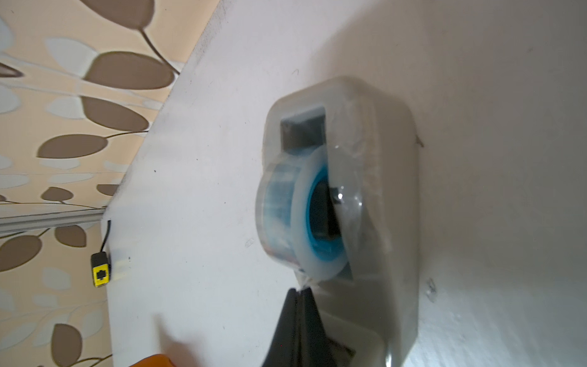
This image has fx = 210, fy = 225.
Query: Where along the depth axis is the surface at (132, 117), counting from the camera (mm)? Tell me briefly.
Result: The surface at (132, 117) sits 356 mm from the camera.
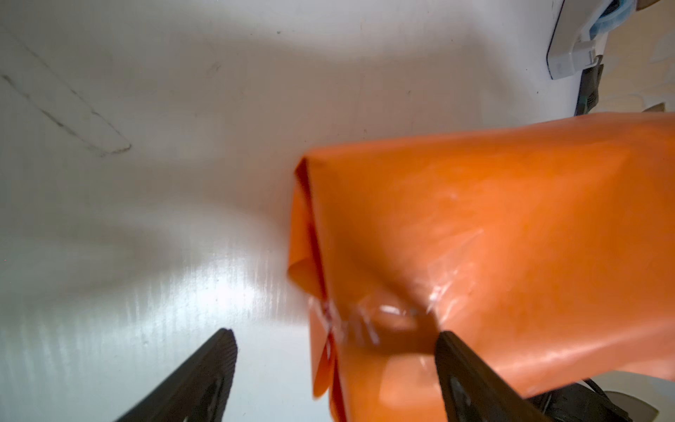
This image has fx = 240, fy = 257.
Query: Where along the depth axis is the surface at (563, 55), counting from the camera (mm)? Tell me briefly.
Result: The surface at (563, 55) sits 314 mm from the camera.
